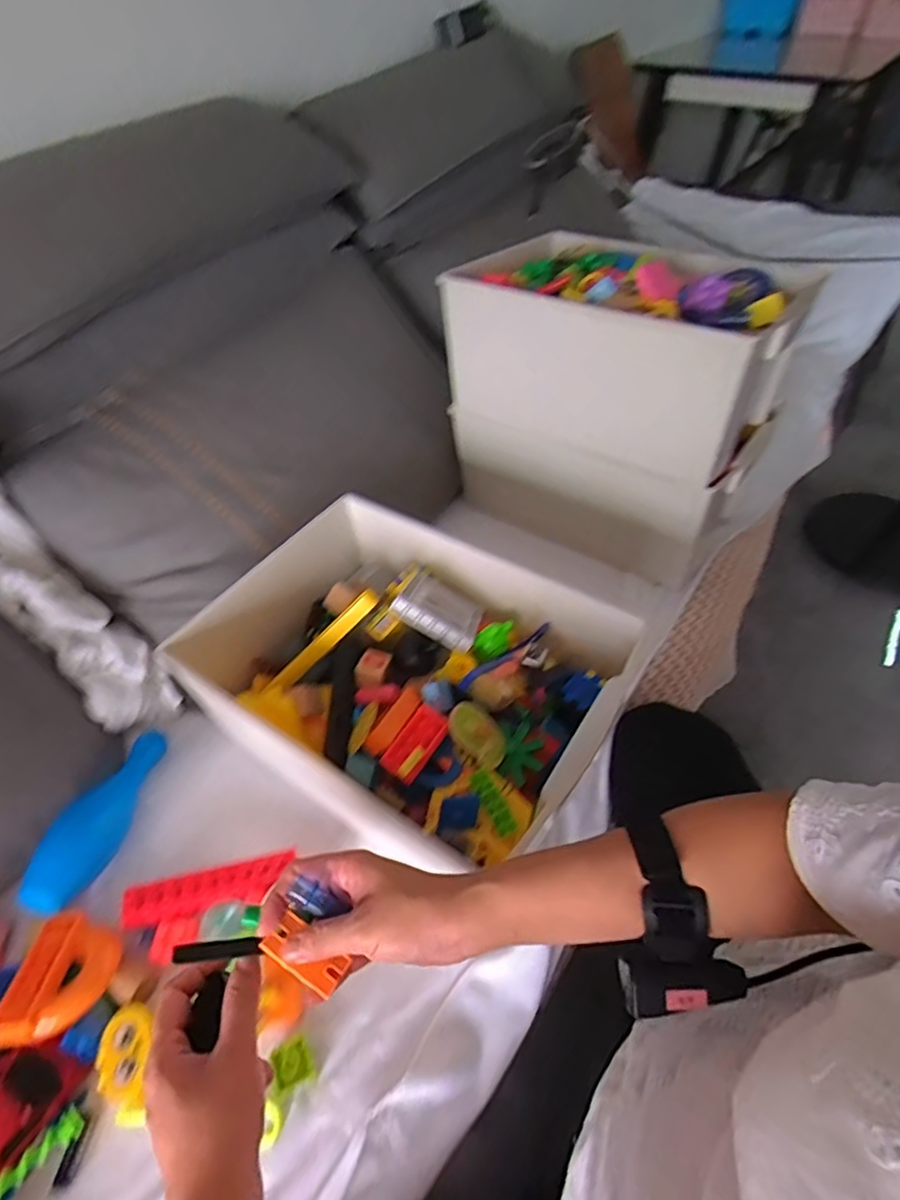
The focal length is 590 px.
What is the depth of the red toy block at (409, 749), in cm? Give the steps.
Edge pixels: (438, 712), (392, 776)
Physical span ≈ 7.4 cm
Span in pixels = √((438 − 392)² + (776 − 712)²) = 79 px
Depth = focal length × physical span ÷ span in pixels = 590 × 7.4 ÷ 79 = 55.3 cm
